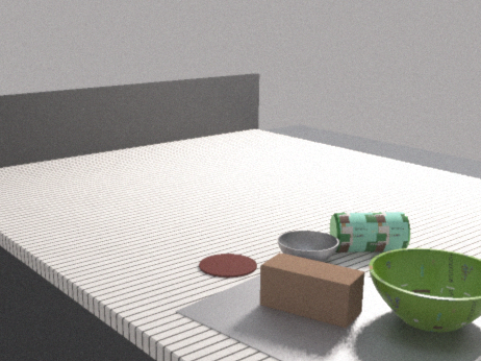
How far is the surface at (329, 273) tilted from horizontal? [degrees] 0
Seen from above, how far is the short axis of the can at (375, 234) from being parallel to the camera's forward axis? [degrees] 5
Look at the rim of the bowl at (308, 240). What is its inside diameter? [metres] 0.094
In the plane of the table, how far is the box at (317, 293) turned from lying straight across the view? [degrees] 31
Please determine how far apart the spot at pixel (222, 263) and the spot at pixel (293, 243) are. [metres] 0.128
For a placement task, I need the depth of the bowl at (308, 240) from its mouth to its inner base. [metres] 0.033
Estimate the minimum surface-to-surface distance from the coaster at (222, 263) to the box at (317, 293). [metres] 0.075
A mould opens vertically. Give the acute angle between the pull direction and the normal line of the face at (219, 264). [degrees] 0
